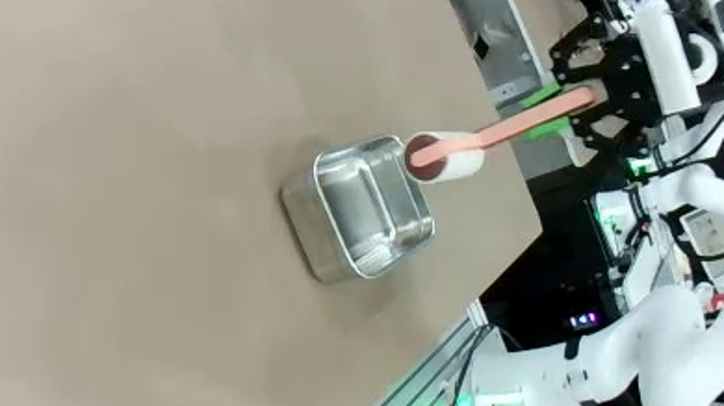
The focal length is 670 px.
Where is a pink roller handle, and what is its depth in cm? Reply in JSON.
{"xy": [574, 99], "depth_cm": 54.5}
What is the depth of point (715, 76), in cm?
45.2
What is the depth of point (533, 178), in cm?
212.0
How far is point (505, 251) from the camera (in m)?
1.033
